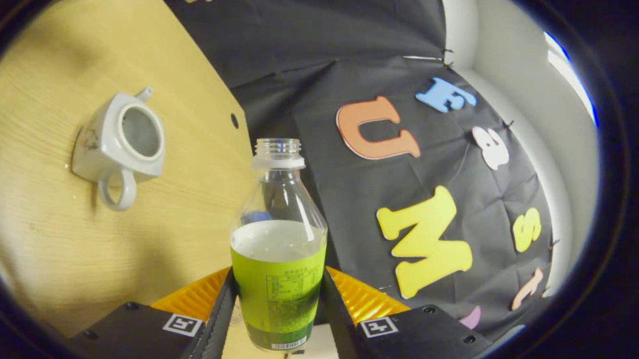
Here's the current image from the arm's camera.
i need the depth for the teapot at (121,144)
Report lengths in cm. 9.7 centimeters
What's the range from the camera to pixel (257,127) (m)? 0.812 meters
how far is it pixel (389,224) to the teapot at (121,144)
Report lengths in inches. 26.9 inches
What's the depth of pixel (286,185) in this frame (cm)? 11.5 centimeters
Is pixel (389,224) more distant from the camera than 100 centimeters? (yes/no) No
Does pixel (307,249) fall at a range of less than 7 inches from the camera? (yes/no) Yes
